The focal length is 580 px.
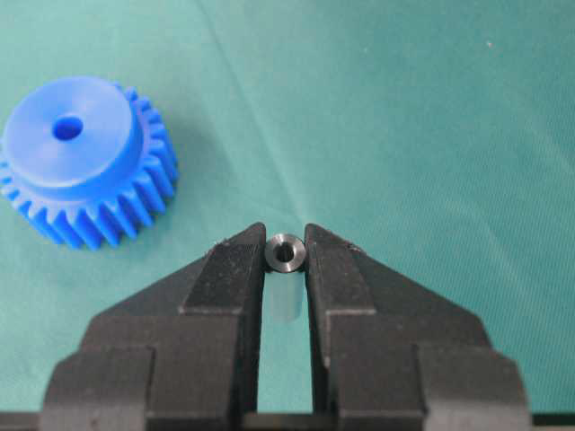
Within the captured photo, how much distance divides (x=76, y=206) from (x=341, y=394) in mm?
204

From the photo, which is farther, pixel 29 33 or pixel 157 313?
pixel 29 33

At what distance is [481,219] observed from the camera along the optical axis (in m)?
0.277

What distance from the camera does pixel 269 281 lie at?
151mm

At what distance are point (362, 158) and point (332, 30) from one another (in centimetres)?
8.8

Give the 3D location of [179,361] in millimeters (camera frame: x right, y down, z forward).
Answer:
(-14, 19, 81)

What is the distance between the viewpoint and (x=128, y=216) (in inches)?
10.62

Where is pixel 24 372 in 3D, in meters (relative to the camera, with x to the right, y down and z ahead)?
(-0.113, 0.065, 0.255)

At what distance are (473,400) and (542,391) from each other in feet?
0.612

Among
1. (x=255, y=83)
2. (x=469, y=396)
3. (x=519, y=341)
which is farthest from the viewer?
(x=255, y=83)

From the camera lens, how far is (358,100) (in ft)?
1.025

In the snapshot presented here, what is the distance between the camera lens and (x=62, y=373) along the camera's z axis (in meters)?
0.080

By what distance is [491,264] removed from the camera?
0.267m

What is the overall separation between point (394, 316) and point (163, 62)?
273 mm

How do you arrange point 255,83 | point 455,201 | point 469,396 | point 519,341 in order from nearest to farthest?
point 469,396 → point 519,341 → point 455,201 → point 255,83

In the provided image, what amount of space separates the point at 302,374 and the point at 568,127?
185 millimetres

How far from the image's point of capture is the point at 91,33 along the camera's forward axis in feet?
1.126

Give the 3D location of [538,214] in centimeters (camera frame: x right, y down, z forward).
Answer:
(12.1, -0.5, 27.7)

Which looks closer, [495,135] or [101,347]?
[101,347]

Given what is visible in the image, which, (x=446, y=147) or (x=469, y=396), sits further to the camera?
(x=446, y=147)

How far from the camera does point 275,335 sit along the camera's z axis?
257mm

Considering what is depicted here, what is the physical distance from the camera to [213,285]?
0.352 feet

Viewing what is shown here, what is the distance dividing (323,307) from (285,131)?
210 millimetres
